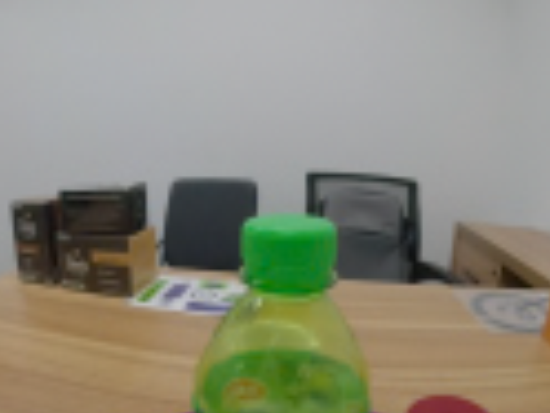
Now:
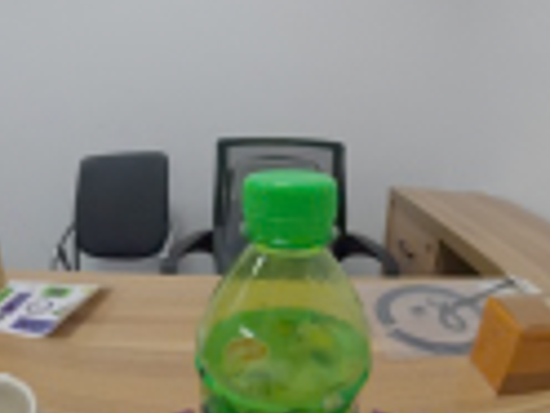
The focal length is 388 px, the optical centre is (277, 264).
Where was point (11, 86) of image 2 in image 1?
[98, 105]
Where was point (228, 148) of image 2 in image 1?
[316, 181]
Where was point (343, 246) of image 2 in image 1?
[416, 272]
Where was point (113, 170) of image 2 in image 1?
[202, 193]
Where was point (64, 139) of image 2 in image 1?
[152, 161]
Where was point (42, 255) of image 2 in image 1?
hidden
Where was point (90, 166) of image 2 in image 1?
[181, 188]
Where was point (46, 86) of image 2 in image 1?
[135, 109]
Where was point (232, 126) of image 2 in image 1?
[317, 160]
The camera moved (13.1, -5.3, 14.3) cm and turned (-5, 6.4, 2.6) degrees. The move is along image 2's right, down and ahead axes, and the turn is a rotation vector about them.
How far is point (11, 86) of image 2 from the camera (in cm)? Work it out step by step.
Same point in image 1: (98, 105)
Lens distortion: too large to triangulate
Depth by eye ≈ 128.8 cm
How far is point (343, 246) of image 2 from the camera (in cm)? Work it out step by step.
Same point in image 1: (416, 272)
Lens distortion: too large to triangulate
Depth by eye ≈ 118.9 cm
